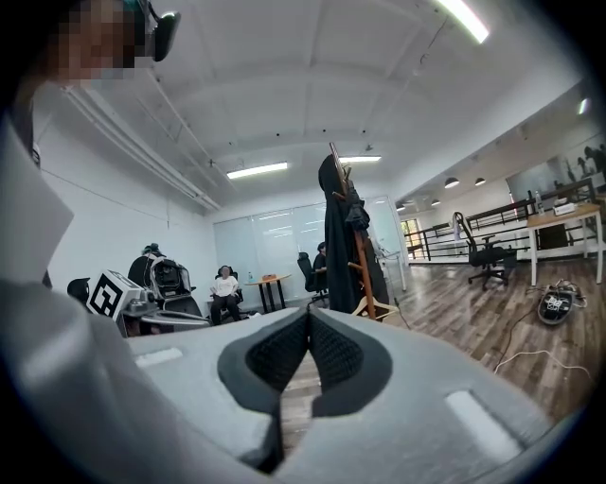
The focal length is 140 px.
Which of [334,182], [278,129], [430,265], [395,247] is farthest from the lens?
[395,247]

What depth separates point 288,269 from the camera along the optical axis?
11.802 ft

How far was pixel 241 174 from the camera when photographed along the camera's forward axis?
8.958ft

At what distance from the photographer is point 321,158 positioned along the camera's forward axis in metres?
3.80

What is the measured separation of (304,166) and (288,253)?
2613mm

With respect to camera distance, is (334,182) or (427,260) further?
(427,260)

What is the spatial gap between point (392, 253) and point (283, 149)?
11.320 ft

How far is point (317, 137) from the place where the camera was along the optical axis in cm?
319.1

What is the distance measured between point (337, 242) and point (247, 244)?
3283 millimetres

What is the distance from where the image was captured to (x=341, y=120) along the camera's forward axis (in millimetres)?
2746

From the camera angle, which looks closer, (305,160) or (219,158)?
(219,158)

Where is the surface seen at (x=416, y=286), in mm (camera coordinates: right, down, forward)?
(2158, 929, 2289)

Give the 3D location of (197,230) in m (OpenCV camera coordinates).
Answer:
(-2.750, -0.230, 3.166)

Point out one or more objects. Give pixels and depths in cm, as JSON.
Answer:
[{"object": "coat stand", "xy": [362, 257], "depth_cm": 74.2}]

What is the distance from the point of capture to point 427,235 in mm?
3438

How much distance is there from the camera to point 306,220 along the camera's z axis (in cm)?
384.1

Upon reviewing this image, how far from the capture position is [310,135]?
309.6 centimetres

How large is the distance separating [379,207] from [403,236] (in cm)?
122.2
